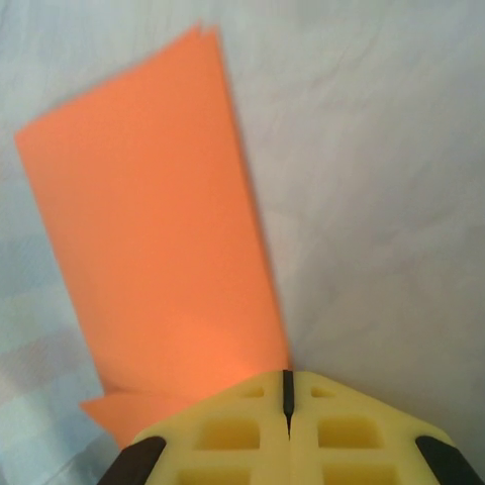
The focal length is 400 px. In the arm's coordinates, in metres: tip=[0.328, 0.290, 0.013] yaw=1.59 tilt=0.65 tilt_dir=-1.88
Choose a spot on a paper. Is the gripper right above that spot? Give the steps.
Paper: at (157, 222)
Spot straight below the gripper: (296, 387)
Gap right in the picture ~ -0.045 m
Gap up in the picture ~ 0.036 m
Picture right, in the arm's axes = (cos(yaw), sin(yaw)) = (cos(1.59), sin(1.59)) = (-0.019, 1.000)
Picture up, in the arm's axes = (-sin(yaw), cos(yaw)) = (-1.000, -0.019)
Move = gap right * picture right + gap up * picture up = -0.045 * (-0.019, 1.000) + 0.036 * (-1.000, -0.019) = (-0.035, -0.046) m
Target = tip + move = (0.328, 0.290) + (-0.035, -0.046) = (0.293, 0.244) m
Distance to move = sqrt((-0.035)**2 + (-0.046)**2) = 0.058 m
Lined up (within 0.02 m)? 0.058 >= 0.02, so no
